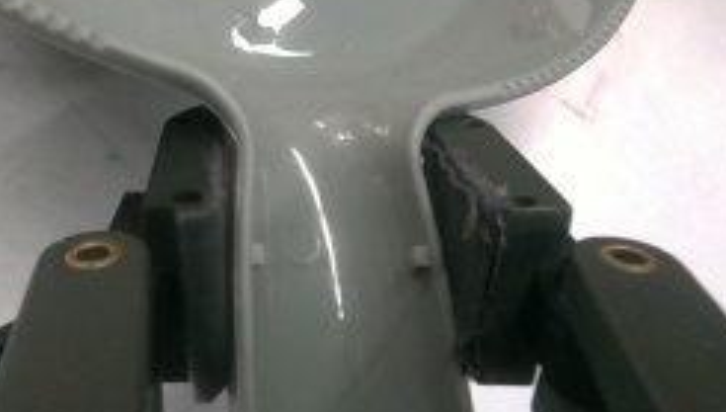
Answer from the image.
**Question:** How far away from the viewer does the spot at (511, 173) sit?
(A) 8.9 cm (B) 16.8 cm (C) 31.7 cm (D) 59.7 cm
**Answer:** (A)

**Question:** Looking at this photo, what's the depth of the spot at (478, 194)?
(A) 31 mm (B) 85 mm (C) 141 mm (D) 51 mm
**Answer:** (B)

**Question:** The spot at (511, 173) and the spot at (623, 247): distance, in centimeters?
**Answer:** 1.6 cm.

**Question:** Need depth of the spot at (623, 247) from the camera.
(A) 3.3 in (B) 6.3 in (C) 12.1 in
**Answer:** (A)

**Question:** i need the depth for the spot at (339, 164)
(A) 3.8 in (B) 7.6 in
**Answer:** (A)

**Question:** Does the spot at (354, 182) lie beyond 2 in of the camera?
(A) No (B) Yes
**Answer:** (B)

